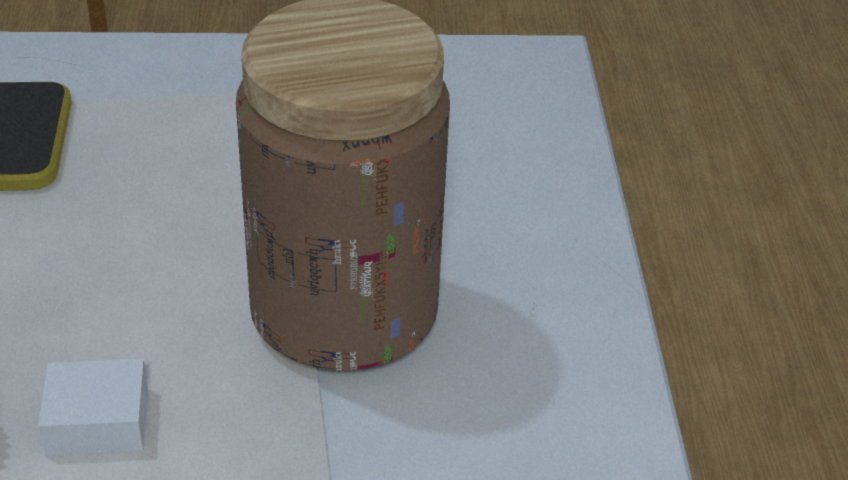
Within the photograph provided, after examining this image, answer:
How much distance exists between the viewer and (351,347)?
46.6 cm

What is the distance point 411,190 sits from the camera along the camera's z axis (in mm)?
430

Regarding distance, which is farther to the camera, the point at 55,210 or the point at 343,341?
the point at 55,210

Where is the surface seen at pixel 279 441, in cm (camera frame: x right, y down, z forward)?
(-4.9, 6.8, 45.6)

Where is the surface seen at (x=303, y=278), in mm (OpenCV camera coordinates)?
(-40, 13, 447)

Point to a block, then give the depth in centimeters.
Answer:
(93, 407), 44.4 centimeters

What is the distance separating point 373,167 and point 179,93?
8.64 inches

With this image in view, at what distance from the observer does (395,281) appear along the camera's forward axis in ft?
1.484

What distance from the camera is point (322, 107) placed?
0.403 metres

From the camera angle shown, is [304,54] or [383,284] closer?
[304,54]

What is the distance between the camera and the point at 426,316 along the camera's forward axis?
48.0 cm

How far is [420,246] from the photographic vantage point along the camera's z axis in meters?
0.451

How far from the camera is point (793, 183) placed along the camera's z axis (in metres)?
2.076

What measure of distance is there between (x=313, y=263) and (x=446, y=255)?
0.336ft

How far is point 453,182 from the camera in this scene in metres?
0.567

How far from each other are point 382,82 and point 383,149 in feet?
0.068

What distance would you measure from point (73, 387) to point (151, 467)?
0.038m
